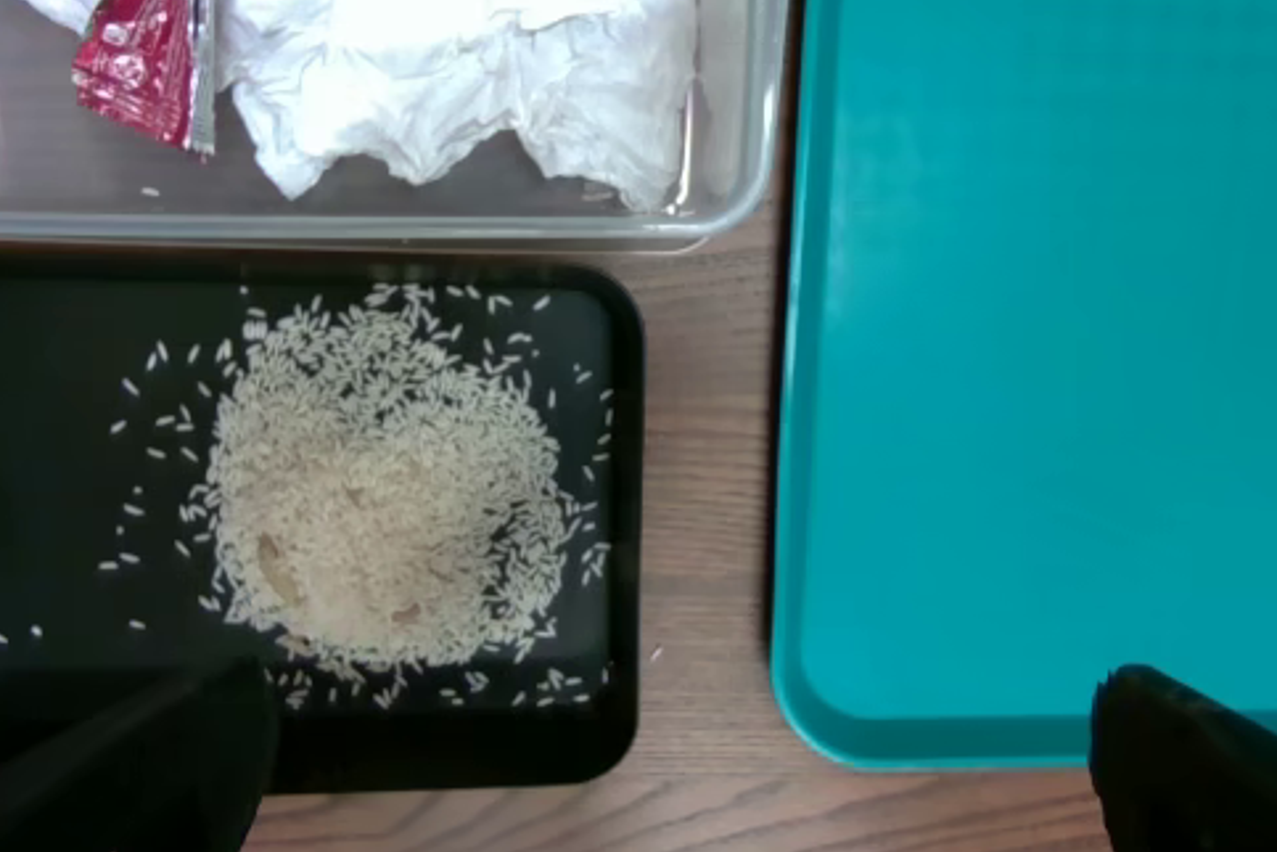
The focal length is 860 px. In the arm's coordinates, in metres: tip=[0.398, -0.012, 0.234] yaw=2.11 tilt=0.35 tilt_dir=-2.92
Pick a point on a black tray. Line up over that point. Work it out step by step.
Black tray: at (35, 326)
Where the gripper would land: (615, 404)
Offset right in the picture ≈ -0.206 m
Offset up in the picture ≈ 0.029 m
Picture right, in the arm's axes = (cos(yaw), sin(yaw)) = (cos(2.11), sin(2.11)) = (-0.513, 0.858)
Picture up, in the arm's axes = (-sin(yaw), cos(yaw)) = (-0.858, -0.513)
Move = offset right · picture right + offset up · picture up = -0.206 · (-0.513, 0.858) + 0.029 · (-0.858, -0.513) = (0.081, -0.192) m
Goal = tip + move = (0.398, -0.012) + (0.081, -0.192) = (0.479, -0.204) m
Length of the move = √(0.081² + (-0.192)²) = 0.208 m
Lined up already (within 0.02 m)? 0.208 ≥ 0.02, so no
